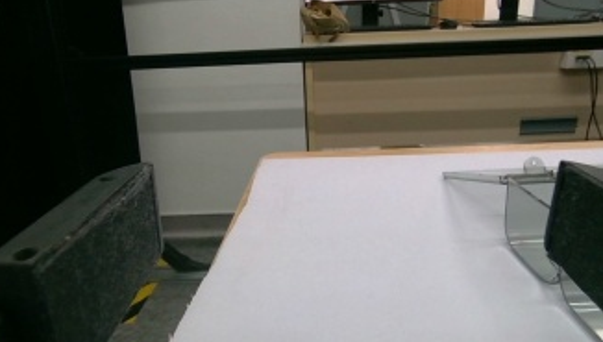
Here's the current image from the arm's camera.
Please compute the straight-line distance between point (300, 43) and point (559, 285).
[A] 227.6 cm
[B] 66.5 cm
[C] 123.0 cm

C

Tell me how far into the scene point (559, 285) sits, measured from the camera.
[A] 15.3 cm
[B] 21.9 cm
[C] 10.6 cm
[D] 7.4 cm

B

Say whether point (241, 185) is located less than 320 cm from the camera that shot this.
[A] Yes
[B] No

A

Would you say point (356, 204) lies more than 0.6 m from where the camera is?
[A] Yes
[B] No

B

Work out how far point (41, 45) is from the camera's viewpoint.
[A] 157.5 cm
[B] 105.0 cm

B

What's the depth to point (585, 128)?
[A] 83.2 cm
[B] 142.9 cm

B

